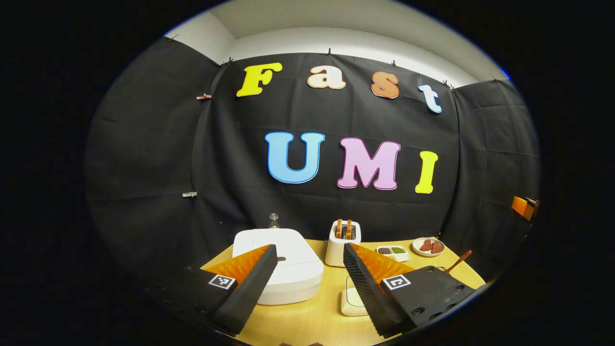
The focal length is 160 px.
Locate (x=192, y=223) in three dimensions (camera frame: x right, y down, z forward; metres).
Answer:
(-0.744, 0.341, 0.718)

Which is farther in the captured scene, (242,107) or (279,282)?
(242,107)

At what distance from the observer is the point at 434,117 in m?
0.716

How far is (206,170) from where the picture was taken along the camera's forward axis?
2.576 ft

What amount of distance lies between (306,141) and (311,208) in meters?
0.392

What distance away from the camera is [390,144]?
74.2cm

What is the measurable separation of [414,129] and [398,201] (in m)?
0.498

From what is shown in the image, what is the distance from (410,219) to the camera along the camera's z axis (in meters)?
0.730

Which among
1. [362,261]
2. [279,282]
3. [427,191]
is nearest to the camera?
[362,261]

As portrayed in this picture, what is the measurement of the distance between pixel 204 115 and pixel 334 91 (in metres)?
0.829

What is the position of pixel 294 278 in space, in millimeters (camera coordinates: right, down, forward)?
(-34, 250, 263)

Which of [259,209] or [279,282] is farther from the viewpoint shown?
[259,209]

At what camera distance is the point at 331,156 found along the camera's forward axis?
0.758 metres

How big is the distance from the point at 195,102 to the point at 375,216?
4.400 ft

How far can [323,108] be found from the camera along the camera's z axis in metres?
0.753

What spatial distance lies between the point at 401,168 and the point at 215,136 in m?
1.108

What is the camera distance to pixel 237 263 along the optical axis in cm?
8.9

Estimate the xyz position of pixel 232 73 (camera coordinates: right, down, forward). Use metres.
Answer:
(-0.562, -0.847, 0.761)

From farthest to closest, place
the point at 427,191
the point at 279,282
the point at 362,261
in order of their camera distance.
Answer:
the point at 427,191
the point at 279,282
the point at 362,261

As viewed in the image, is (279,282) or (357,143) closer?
(279,282)

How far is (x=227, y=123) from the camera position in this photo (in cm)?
77.0

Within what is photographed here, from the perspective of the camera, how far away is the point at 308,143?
2.538 ft

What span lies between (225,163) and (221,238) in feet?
1.817
